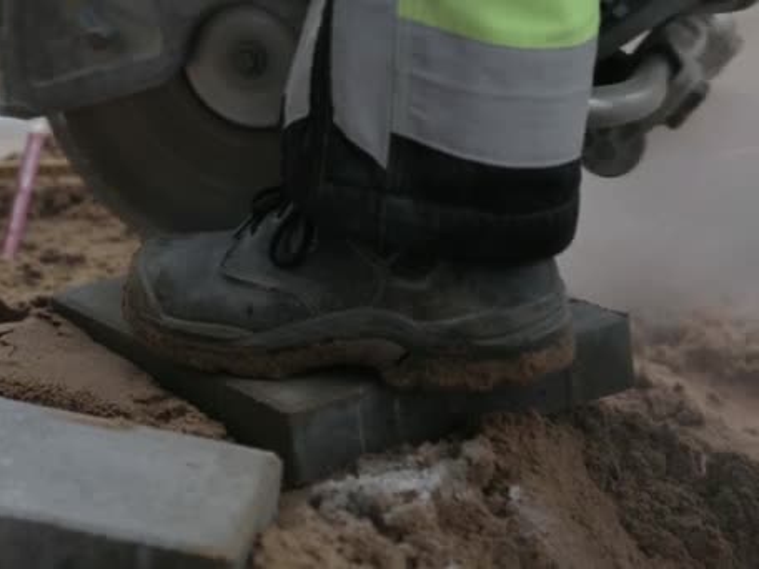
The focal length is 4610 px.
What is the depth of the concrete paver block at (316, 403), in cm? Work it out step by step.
Edge pixels: (50, 305), (629, 331)
True size ~ 34.4 cm
Apparent size = sqrt((629 - 50)**2 + (331 - 305)**2) = 580 px
Distance = focal length * true size / apparent size = 4610 * 34.4 / 580 = 273.4 cm
